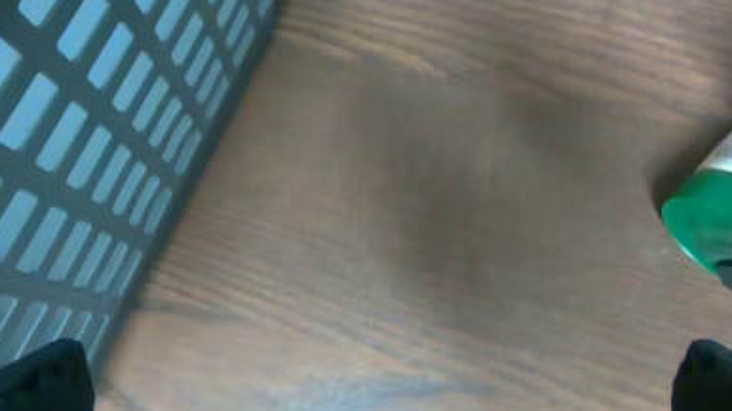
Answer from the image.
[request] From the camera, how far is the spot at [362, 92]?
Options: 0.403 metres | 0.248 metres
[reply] 0.403 metres
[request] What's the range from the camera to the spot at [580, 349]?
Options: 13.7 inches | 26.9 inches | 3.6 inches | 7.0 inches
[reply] 13.7 inches
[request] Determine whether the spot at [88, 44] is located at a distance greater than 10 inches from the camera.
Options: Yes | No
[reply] No
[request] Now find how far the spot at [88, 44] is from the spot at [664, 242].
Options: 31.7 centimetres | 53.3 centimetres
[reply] 31.7 centimetres
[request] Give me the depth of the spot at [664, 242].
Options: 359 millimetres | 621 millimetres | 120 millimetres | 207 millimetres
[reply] 359 millimetres
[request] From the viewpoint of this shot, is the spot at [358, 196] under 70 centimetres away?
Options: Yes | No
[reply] Yes
